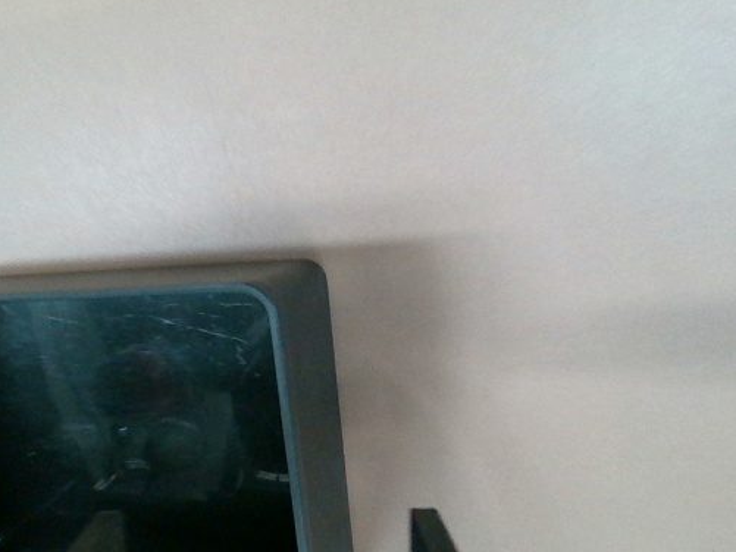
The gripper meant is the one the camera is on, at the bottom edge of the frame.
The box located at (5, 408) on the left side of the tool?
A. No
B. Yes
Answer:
B
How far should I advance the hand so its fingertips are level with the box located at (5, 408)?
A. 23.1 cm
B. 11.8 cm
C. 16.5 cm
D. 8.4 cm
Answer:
A
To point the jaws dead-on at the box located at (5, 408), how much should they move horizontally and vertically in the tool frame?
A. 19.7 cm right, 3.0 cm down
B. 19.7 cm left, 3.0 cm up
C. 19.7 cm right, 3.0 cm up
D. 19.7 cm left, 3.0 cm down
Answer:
D
